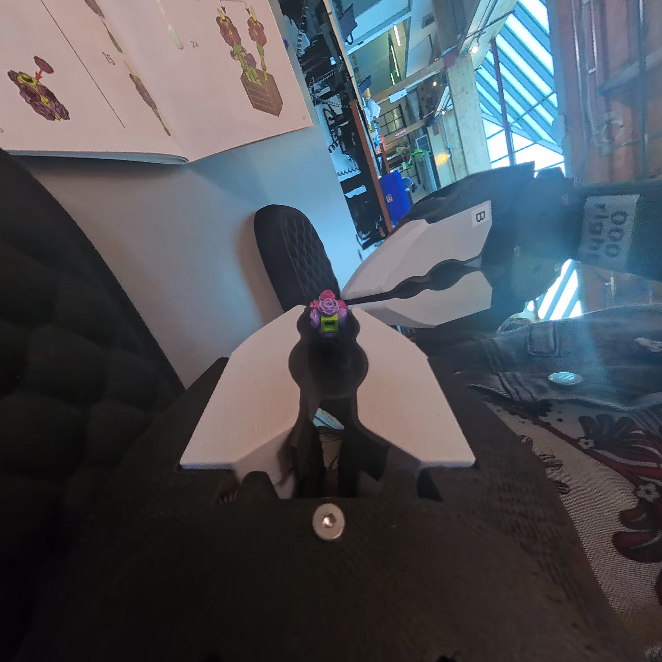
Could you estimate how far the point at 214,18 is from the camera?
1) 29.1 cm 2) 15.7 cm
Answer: 2)
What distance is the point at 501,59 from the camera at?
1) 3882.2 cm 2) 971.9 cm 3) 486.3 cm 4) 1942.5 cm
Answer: 3)
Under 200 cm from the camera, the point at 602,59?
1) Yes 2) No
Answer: 2)
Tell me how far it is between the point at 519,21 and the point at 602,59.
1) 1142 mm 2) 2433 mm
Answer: 2)
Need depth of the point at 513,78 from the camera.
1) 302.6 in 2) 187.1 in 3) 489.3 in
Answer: 2)
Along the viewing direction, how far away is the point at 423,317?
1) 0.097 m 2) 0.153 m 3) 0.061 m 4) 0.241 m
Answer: 2)
